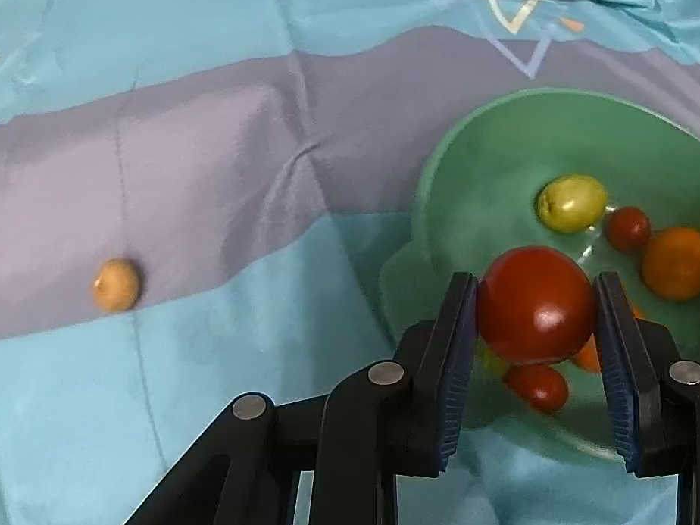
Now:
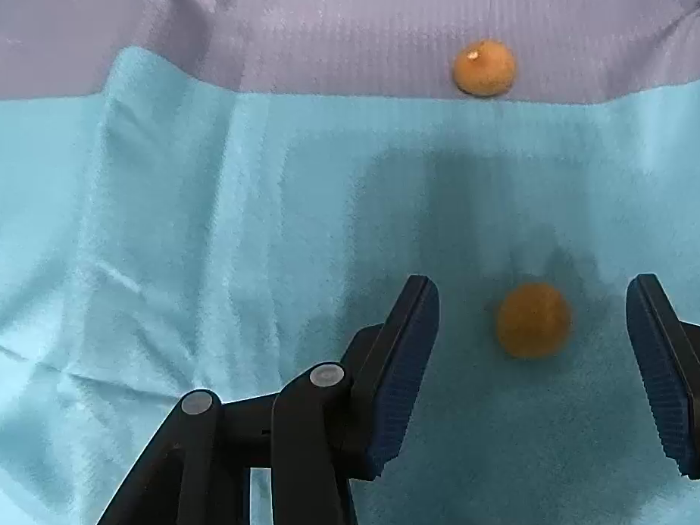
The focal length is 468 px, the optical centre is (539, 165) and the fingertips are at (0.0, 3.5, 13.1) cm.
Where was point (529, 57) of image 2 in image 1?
[159, 254]
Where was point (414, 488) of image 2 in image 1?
out of view
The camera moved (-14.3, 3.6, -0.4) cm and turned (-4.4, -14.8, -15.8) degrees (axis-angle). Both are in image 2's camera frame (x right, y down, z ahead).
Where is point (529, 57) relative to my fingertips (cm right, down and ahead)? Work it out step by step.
Same point in image 1: (159, 254)
Lens distortion: too large to triangulate
Estimated depth ≈ 23.0 cm
Right of the camera = (x - centre x) * depth / focal length = (529 - 539) * 23.0 / 468 = -0.5 cm
Down from the camera = (y - centre y) * depth / focal length = (57 - 165) * 23.0 / 468 = -5.3 cm
Offset = (right, down, depth) - fingertips = (-0.5, -5.3, 23.0) - (0.0, 3.5, 13.1) = (-0.5, -8.8, 9.9) cm
Is that point where the fingertips would close? no
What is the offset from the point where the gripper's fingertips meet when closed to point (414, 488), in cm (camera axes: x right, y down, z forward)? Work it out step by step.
Same point in image 1: out of view, so can't triangulate
Estimated depth ≈ 11.8 cm
Right of the camera ≈ -3.9 cm
Down from the camera ≈ 10.2 cm
Offset = (right, down, depth) - fingertips = (-3.9, 10.2, 11.8) - (0.0, 3.5, 13.1) = (-3.9, 6.7, -1.3) cm
Is that point where the fingertips would close? no
